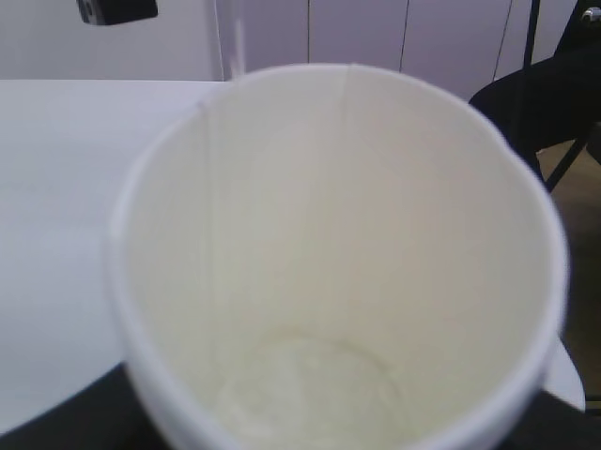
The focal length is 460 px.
Query: i need the depth for the surface at (347,47)
A rough figure will do.
Result: Around 6ft.
Query: What depth does the camera see the surface at (345,34) at? A rough figure will do.
Result: Around 6ft.
Query: depth from camera for the surface at (90,236)
A rough figure will do.
Result: Around 1ft.
Query: Given the surface at (82,172) and the surface at (520,18), return the one closer to the camera.
Result: The surface at (82,172).
Query: Quick one: depth of the surface at (340,17)? A rough figure will do.
Result: Around 6ft.
Query: Depth estimate for the surface at (384,20), please. A rough figure will do.
Result: Around 6ft.
